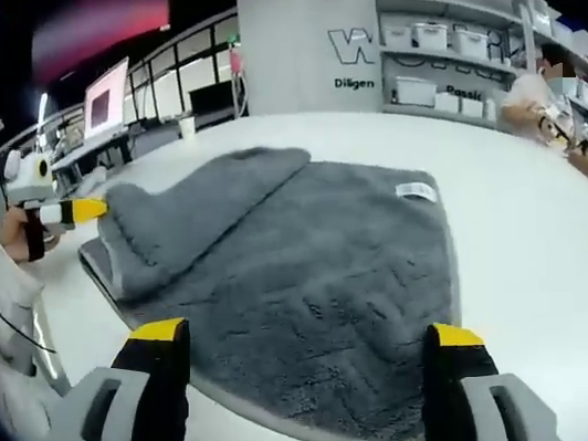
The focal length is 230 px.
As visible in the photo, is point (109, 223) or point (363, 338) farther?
point (109, 223)

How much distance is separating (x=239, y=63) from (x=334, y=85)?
1.417 m

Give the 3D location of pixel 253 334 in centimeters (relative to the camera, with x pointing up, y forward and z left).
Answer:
(-6.9, 12.8, 2.5)

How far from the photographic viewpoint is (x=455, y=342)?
0.070m

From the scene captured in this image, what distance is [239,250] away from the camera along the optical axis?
0.199 m

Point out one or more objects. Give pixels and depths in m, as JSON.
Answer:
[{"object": "small white label", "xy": [417, 190], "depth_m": 0.253}]

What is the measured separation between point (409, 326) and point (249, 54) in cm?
375.4

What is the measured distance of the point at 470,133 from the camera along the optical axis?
0.583 meters

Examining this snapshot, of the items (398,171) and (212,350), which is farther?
(398,171)

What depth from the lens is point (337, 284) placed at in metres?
0.155

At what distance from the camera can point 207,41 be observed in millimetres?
3125

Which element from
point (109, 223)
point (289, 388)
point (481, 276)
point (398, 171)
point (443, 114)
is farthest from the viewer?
point (443, 114)

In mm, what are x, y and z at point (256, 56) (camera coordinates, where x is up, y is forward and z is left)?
(2399, 2784, 555)

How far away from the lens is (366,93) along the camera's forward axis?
8.587 ft

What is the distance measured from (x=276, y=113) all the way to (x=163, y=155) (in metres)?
2.867

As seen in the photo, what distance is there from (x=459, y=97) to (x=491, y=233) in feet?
8.667

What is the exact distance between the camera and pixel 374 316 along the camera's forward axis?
5.04 inches

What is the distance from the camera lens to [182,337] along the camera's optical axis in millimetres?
88
